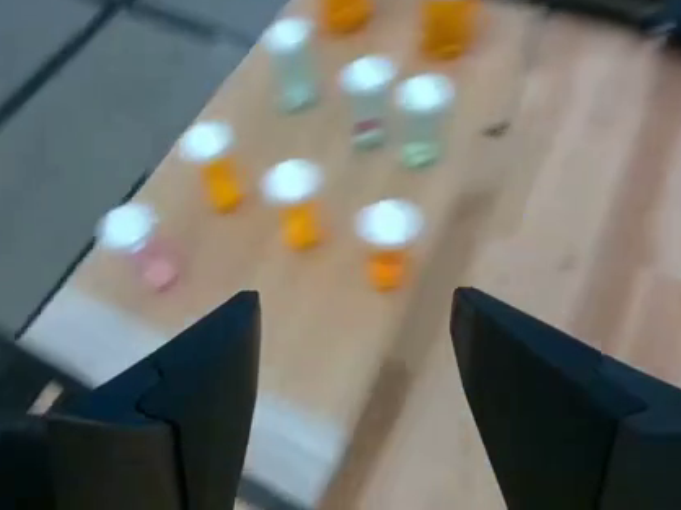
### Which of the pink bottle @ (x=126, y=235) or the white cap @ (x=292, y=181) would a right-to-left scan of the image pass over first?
the white cap

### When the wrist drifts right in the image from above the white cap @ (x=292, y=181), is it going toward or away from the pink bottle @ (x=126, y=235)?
away from

